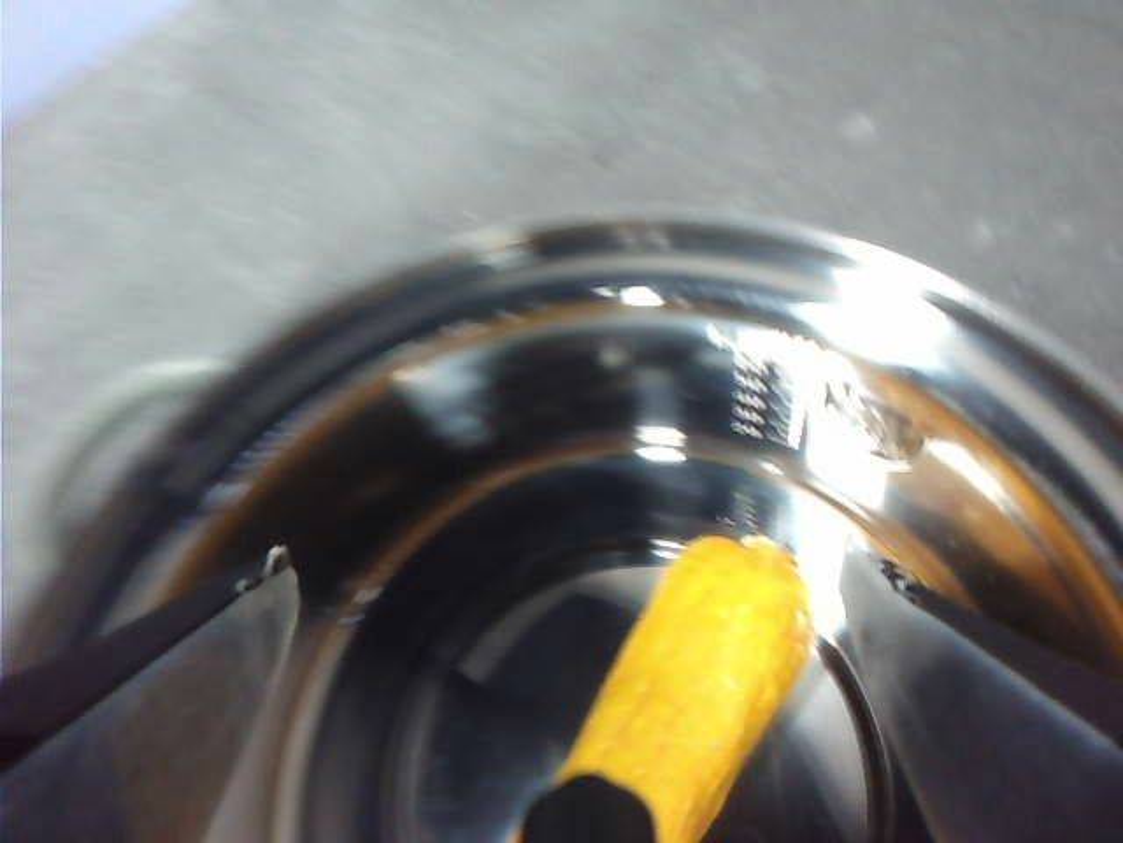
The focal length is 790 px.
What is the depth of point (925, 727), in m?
0.108
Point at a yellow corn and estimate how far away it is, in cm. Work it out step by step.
Location: (702, 687)
Edges: (636, 796), (774, 548)
Size in the image = sqrt((774 - 636)^2 + (796 - 548)^2) = 284 px
True size ≈ 6.7 cm
Distance from the camera = focal length * true size / size in the image = 790 * 6.7 / 284 = 18.6 cm
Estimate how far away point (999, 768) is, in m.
0.094
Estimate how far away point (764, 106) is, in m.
0.386
